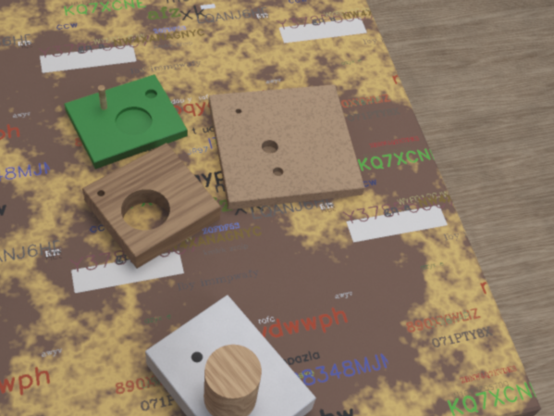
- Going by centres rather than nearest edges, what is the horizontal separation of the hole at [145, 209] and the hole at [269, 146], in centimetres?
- Around 10.1 centimetres
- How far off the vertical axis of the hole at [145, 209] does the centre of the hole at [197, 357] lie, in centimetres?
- Around 10.9 centimetres
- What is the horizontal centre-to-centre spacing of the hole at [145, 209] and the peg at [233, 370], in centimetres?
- Around 13.9 centimetres
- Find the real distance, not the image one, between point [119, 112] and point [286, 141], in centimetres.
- Around 12.0 centimetres
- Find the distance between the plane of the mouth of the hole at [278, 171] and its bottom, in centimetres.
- Around 0.5 centimetres
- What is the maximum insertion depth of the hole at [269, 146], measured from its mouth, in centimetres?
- Around 0.7 centimetres
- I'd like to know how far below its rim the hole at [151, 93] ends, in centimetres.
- Around 0.4 centimetres
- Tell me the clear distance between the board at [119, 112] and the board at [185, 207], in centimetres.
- Around 1.0 centimetres
